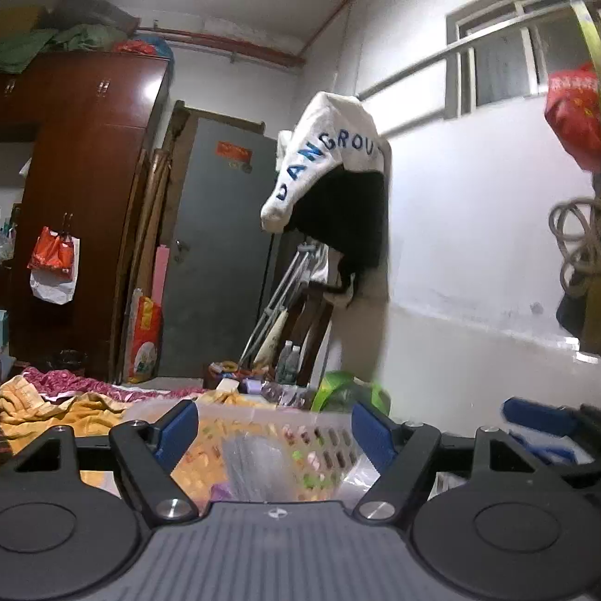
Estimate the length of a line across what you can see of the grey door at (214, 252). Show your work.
True size ≈ 75.4 cm
Opposite edges: (171, 245), (267, 262)
Size in the image = √((267 − 171)² + (262 − 245)²) = 97 px
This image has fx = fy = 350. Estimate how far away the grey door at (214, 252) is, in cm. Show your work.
Distance from the camera = focal length × true size ÷ size in the image = 350 × 75.4 ÷ 97 = 272.1 cm
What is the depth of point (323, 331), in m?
1.589
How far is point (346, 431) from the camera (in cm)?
34.2
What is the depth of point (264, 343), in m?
1.826
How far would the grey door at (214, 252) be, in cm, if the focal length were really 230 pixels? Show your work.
Distance from the camera = focal length × true size ÷ size in the image = 230 × 75.4 ÷ 97 = 178.8 cm
